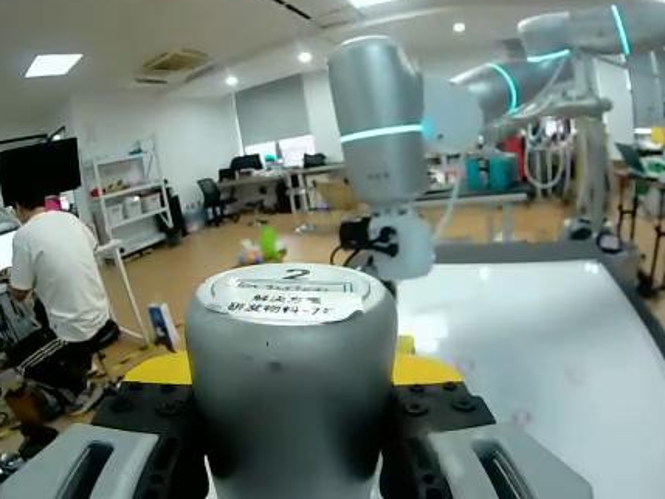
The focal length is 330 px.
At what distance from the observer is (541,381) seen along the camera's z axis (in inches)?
13.01

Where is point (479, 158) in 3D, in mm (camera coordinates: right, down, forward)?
(771, -445, 1531)

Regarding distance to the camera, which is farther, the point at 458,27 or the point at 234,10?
the point at 458,27

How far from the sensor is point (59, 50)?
6.370 feet

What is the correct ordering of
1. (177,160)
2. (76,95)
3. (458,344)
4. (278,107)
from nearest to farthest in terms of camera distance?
1. (458,344)
2. (76,95)
3. (177,160)
4. (278,107)

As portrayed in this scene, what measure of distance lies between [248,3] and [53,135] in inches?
151.79

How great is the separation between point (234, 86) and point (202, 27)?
2.444 m

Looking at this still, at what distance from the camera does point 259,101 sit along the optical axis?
5.371 meters

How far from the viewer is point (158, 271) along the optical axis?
3.358 m

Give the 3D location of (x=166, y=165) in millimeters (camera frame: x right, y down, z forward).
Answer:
(-2673, -1331, 4696)

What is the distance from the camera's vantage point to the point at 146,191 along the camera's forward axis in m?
4.394

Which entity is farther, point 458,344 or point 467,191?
point 467,191

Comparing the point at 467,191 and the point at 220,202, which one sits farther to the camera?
the point at 220,202

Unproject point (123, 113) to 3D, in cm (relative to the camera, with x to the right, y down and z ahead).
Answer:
(-313.6, -199.2, 389.7)

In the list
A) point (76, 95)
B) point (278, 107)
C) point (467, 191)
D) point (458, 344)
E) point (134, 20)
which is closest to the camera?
point (458, 344)

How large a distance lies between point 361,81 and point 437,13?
12.919 ft

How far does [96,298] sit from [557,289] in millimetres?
1675

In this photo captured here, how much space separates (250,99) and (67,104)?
10.696ft

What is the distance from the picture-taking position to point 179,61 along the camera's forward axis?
11.258 feet

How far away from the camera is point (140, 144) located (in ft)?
13.862

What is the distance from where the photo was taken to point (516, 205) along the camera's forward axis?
3850mm

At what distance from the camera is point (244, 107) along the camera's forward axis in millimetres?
5452

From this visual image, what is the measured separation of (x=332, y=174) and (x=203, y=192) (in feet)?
7.327
